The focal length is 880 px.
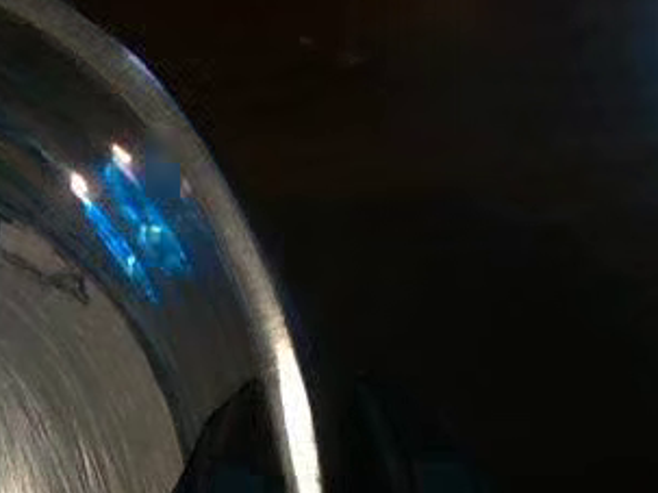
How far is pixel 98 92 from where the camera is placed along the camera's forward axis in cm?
10.6

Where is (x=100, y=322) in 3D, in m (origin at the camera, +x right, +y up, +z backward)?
(-0.035, -0.011, -0.130)

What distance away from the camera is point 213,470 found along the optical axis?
0.080 m

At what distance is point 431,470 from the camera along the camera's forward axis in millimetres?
80

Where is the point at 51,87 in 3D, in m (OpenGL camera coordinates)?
(-0.037, 0.021, -0.116)

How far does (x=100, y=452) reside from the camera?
0.409ft

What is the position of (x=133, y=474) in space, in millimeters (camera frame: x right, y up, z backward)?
(-28, -33, -123)

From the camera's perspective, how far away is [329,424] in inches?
3.29

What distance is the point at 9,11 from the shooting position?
0.106 metres

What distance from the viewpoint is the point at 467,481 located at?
8.0cm

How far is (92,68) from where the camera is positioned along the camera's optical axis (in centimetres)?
10.1

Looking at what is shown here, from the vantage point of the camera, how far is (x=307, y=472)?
8.1 cm
